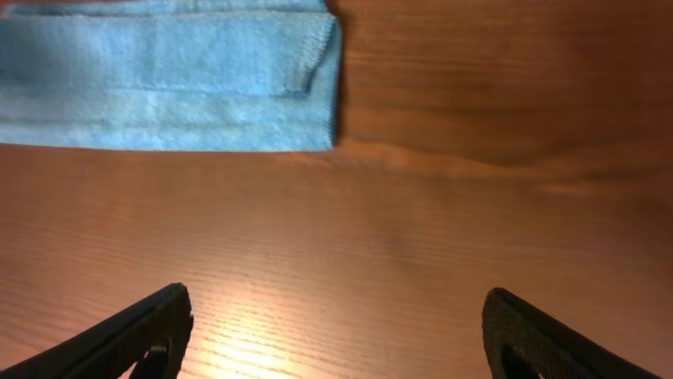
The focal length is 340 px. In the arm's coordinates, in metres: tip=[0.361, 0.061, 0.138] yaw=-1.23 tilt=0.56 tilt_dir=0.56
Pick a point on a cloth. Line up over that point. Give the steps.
Cloth: at (192, 75)
Spot straight below the gripper: (362, 262)
Gap right in the image ≈ -0.125 m
Gap up in the image ≈ 0.138 m
Image right, in the arm's axes = (cos(yaw), sin(yaw)) = (cos(-1.23), sin(-1.23)) = (0.334, -0.942)
Image up, in the arm's axes = (-sin(yaw), cos(yaw)) = (0.942, 0.334)
Move = gap right · image right + gap up · image up = -0.125 · (0.334, -0.942) + 0.138 · (0.942, 0.334) = (0.088, 0.164) m
New position = tip + move = (0.361, 0.061) + (0.088, 0.164) = (0.449, 0.225) m
Distance to move = √(0.088² + 0.164²) = 0.186 m
Lined up before the move (within 0.02 m)? 0.186 ≥ 0.02, so no
